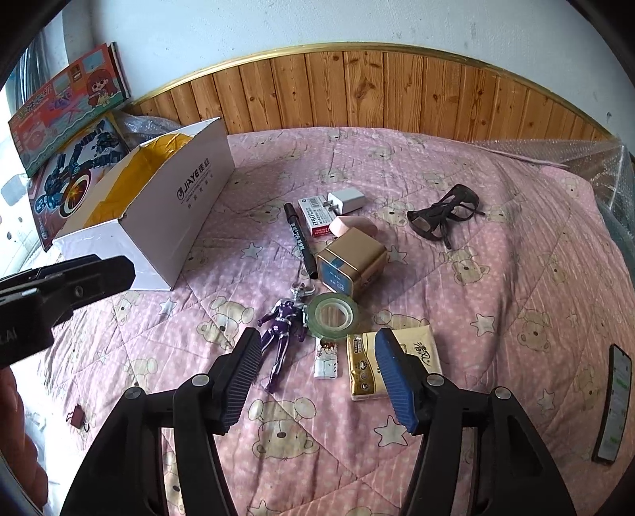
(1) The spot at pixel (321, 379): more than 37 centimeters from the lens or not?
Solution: nope
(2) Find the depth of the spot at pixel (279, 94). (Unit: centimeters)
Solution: 50.3 centimeters
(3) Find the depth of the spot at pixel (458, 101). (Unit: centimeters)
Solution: 39.6 centimeters
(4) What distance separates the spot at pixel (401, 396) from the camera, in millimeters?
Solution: 73 millimeters
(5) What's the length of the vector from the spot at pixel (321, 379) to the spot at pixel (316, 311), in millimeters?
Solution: 60 millimeters
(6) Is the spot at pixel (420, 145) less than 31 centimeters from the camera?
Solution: nope
